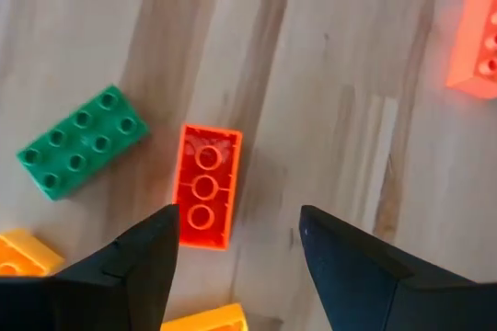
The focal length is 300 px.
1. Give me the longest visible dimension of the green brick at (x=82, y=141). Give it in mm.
62 mm
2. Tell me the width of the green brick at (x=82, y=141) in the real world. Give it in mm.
32 mm
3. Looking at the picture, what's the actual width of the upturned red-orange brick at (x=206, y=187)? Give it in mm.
33 mm
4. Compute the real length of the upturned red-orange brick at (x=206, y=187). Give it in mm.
64 mm
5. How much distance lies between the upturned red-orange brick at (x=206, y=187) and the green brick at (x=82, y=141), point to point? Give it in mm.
69 mm
